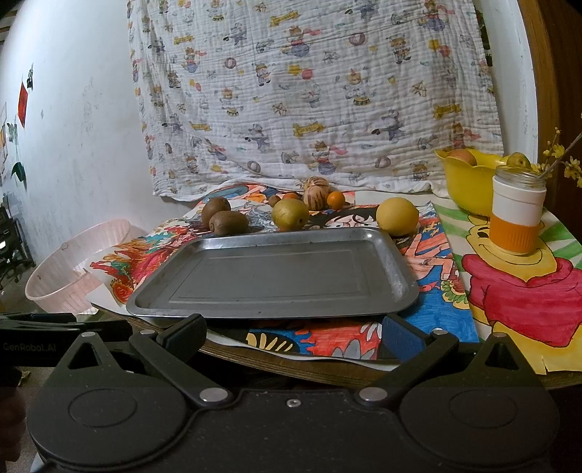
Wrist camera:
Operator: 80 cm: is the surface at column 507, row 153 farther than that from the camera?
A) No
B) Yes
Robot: A
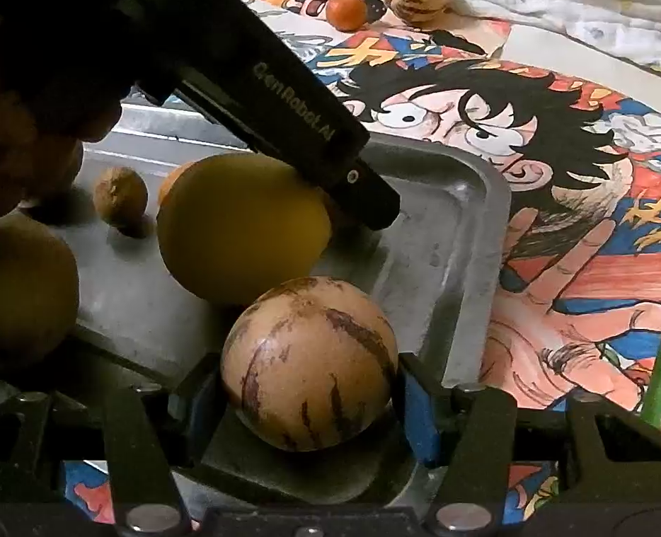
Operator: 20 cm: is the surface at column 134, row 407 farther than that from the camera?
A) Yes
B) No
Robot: B
